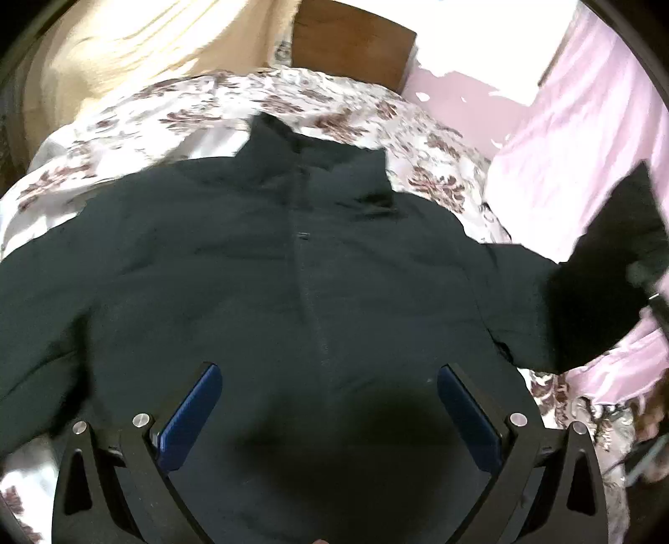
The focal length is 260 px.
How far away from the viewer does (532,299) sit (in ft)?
1.11

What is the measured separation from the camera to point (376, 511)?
14.4 cm

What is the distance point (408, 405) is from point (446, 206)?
17.44 inches

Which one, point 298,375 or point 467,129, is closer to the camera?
point 298,375

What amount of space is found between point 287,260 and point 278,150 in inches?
5.91

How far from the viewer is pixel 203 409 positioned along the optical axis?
8.7cm

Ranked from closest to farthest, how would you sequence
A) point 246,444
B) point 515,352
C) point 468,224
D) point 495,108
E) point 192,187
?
point 246,444, point 192,187, point 515,352, point 468,224, point 495,108

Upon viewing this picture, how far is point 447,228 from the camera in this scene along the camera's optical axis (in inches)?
14.70

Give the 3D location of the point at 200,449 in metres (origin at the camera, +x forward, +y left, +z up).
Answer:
(0.141, 0.092, -0.111)

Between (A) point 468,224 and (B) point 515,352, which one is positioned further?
(A) point 468,224

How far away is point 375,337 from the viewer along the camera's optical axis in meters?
0.24

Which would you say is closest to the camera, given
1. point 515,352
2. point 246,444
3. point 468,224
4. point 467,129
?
point 246,444

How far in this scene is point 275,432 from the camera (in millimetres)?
166

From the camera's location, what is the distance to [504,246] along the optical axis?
1.261 feet

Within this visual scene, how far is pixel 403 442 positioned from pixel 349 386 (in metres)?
0.07

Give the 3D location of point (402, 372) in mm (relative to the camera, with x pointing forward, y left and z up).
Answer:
(229, -67, -75)

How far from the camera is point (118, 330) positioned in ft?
0.52

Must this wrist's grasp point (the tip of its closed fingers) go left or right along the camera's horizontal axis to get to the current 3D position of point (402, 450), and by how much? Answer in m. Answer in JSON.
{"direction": "right", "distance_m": 0.060}

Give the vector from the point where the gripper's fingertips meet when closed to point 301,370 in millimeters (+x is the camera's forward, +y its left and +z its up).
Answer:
(73, 24, -28)

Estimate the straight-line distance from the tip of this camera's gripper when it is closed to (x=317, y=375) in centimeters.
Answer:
8.3

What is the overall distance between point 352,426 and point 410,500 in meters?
0.09

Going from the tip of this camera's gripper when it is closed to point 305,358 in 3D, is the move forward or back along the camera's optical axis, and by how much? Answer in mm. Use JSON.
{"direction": "forward", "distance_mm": 80}

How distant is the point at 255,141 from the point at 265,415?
301mm

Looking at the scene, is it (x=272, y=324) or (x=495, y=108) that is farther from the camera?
(x=495, y=108)

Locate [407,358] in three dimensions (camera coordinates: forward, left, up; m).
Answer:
(0.239, -0.074, -0.064)

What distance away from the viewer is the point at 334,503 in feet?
0.47

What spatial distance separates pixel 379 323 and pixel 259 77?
1072 millimetres
